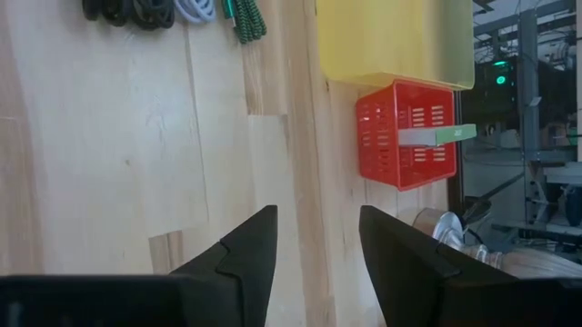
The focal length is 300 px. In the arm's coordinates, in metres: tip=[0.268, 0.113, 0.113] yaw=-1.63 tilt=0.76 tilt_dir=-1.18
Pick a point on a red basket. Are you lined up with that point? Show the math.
Red basket: pixel (413, 104)
Spot straight below the gripper: (185, 183)
Error right in the image ≈ 0.318 m
Error up in the image ≈ 0.087 m
Image right, in the arm's axes = (cos(yaw), sin(yaw)) = (cos(-1.63), sin(-1.63)) = (-0.059, -0.998)
Image up, in the arm's axes = (-sin(yaw), cos(yaw)) = (0.998, -0.059)
Move = error right * image right + error up * image up = 0.318 * (-0.059, -0.998) + 0.087 * (0.998, -0.059) = (0.068, -0.322) m
Goal = tip + move = (0.268, 0.113) + (0.068, -0.322) = (0.336, -0.209) m
Distance to move = sqrt(0.068^2 + (-0.322)^2) = 0.329 m
Lined up (within 0.02 m)? 0.329 >= 0.02, so no
